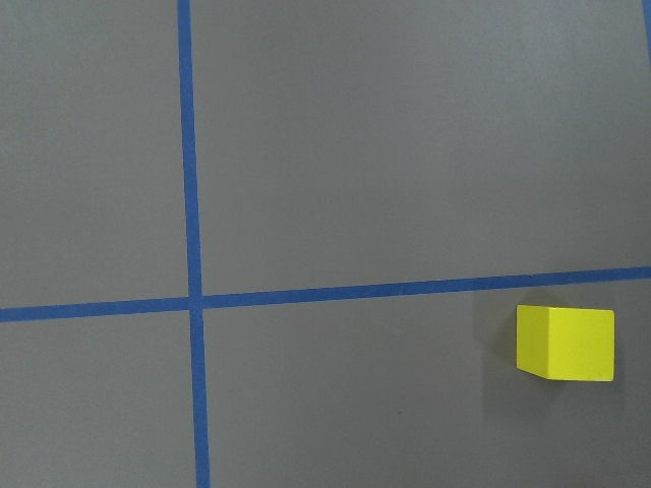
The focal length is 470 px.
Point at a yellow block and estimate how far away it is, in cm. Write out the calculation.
Location: (564, 343)
Endpoints: (564, 380), (566, 308)
Span in pixels = sqrt((566 - 564)^2 + (380 - 308)^2) = 72 px
Actual span: about 5.0 cm
Distance from the camera = focal length * actual span / span in pixels = 470 * 5.0 / 72 = 32.6 cm
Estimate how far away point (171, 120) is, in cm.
37.2
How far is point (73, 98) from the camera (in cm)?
36.7
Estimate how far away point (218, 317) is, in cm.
36.4
